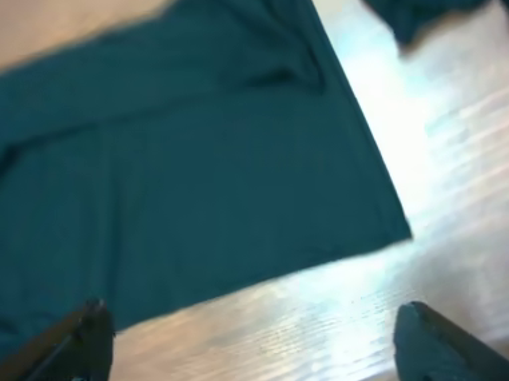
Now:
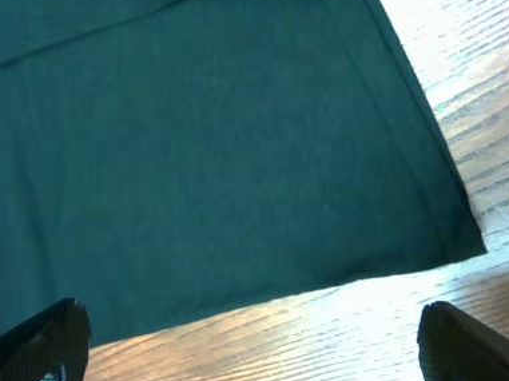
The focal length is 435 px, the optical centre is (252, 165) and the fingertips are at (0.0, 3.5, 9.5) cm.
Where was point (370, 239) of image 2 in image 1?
[342, 235]
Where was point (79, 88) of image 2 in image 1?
[169, 136]
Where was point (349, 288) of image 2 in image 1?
[328, 268]
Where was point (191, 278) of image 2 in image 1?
[221, 264]
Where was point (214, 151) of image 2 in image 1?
[250, 178]
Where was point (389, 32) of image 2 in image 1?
[361, 117]
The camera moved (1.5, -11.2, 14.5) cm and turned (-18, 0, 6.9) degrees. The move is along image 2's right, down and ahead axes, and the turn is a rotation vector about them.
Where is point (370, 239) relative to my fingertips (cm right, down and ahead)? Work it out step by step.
Same point in image 1: (342, 235)
Lens distortion: small
Without the rotation = (342, 235) rotated by (18, 0, -6.9) degrees = (342, 86)
Disparity in y = 86 - 239 = -153 px
Pixels from centre = 86 - 165 = -79 px
Depth = (focal length × move down - pixels from centre × move ahead) / disparity = (435 × (-11.2) - (-79) × 14.5) / (-153) = (-4872 - (-1145.5)) / (-153) = -3726.5 / (-153) = 24.4 cm
Right of the camera = (x - centre x) × depth / focal length = (370 - 252) × 24.4 / 435 = 6.6 cm
Down from the camera = (y - centre y) × depth / focal length = (239 - 165) × 24.4 / 435 = 4.2 cm
Offset = (right, down, depth) - fingertips = (6.6, 4.2, 24.4) - (0.0, 3.5, 9.5) = (6.6, 0.7, 14.9) cm
Between the fingers? no
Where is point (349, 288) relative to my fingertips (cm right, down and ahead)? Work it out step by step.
Same point in image 1: (328, 268)
Lens distortion: small
Without the rotation = (328, 268) rotated by (18, 0, -6.9) degrees = (330, 120)
Disparity in y = 120 - 288 = -168 px
Pixels from centre = 120 - 165 = -45 px
Depth = (focal length × move down - pixels from centre × move ahead) / disparity = (435 × (-11.2) - (-45) × 14.5) / (-168) = (-4872 - (-652.5)) / (-168) = -4219.5 / (-168) = 25.1 cm
Right of the camera = (x - centre x) × depth / focal length = (349 - 252) × 25.1 / 435 = 5.6 cm
Down from the camera = (y - centre y) × depth / focal length = (288 - 165) × 25.1 / 435 = 7.1 cm
Offset = (right, down, depth) - fingertips = (5.6, 7.1, 25.1) - (0.0, 3.5, 9.5) = (5.6, 3.6, 15.6) cm
Between the fingers? no
